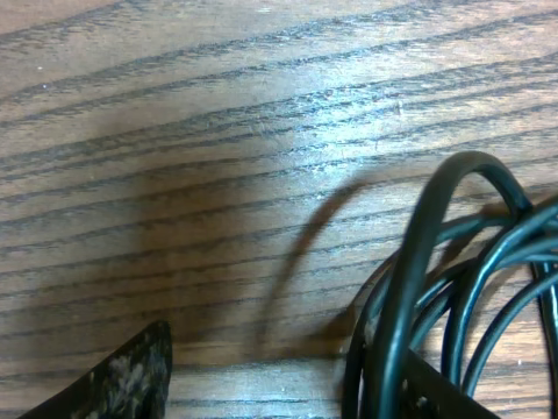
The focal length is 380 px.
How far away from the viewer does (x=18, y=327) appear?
0.095 m

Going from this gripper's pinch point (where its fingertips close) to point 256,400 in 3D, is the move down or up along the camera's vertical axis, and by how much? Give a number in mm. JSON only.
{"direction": "down", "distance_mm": 19}

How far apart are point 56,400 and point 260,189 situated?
0.205 ft

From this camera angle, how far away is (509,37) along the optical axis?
104 millimetres

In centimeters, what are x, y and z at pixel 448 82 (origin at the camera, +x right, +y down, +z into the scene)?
(4.6, -3.5, 10.3)

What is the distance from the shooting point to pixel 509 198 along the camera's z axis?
0.336 feet

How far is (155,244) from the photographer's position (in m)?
0.097

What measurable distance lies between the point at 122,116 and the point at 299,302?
67 mm

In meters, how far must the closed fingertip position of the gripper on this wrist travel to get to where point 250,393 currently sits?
0.019

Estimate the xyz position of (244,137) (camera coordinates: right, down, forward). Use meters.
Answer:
(-0.009, -0.019, 0.098)

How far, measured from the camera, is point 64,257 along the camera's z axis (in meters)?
0.095

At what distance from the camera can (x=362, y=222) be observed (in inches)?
4.06

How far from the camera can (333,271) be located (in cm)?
10.3

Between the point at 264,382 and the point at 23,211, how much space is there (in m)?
0.077

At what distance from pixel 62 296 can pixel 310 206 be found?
0.225 feet

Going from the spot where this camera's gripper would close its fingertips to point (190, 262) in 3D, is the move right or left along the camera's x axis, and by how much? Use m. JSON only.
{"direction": "left", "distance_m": 0.021}

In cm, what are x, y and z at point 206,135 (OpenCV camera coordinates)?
(-1.9, -1.9, 9.7)

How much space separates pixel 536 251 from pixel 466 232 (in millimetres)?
18

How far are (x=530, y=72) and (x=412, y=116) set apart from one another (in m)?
0.037

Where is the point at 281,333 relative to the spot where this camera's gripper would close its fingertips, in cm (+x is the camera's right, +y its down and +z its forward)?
(0.3, 0.0, 0.8)

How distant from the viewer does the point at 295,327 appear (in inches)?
4.07

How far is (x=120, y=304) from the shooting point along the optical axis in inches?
3.84
